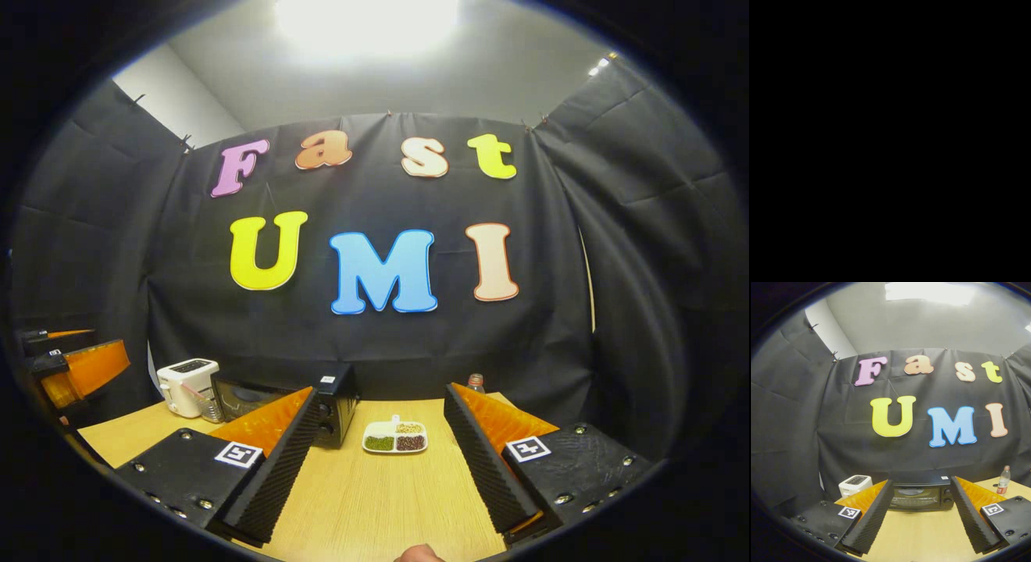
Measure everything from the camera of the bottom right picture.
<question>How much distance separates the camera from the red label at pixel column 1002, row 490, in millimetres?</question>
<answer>Approx. 333 millimetres.</answer>
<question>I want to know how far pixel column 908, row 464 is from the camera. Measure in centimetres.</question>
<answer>Approx. 83.4 centimetres.</answer>
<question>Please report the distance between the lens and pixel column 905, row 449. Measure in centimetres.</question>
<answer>Approx. 85.9 centimetres.</answer>
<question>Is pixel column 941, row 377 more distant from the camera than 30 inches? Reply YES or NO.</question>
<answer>YES.</answer>
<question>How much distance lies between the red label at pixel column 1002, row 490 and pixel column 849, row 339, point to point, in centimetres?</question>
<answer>Approx. 315.0 centimetres.</answer>
